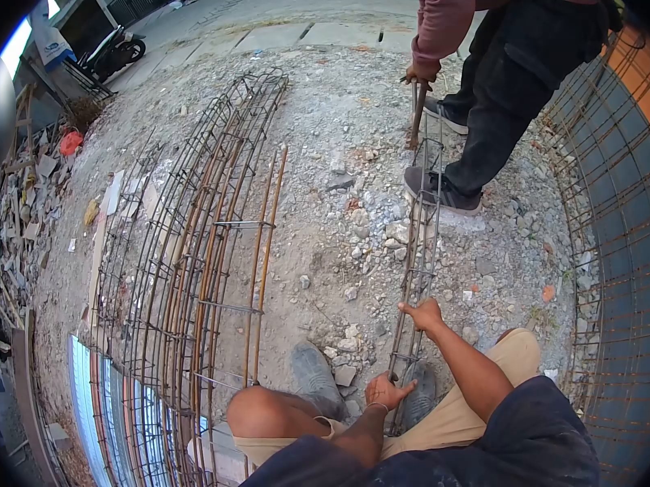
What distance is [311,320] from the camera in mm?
708

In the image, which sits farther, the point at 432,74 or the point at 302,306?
the point at 302,306

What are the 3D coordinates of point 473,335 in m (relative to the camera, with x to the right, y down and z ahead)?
(0.419, 0.257, 0.578)

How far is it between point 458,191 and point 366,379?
59.4cm

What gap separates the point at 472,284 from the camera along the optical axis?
656mm

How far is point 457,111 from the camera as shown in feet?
2.387

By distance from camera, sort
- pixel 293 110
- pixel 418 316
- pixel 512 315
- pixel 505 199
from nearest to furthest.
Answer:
pixel 418 316
pixel 512 315
pixel 505 199
pixel 293 110

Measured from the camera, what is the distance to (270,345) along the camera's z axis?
70.2 centimetres

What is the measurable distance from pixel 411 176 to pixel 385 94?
543 millimetres

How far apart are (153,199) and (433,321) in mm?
1168

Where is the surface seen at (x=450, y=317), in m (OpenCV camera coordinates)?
(0.368, 0.216, 0.647)

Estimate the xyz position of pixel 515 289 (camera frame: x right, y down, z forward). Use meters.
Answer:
(0.604, 0.142, 0.614)

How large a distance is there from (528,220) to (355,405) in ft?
2.724

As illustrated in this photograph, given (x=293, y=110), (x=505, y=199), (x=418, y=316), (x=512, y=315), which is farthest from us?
(x=293, y=110)

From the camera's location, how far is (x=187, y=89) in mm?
1207

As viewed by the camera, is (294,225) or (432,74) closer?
(432,74)

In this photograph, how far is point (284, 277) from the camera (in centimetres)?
76.9

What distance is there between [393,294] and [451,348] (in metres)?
0.323

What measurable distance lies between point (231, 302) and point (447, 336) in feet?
2.114

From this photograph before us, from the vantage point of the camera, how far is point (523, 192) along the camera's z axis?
0.696 metres

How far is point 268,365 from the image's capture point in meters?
0.681

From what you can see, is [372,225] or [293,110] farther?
[293,110]

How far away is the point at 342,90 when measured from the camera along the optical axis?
1.006 meters
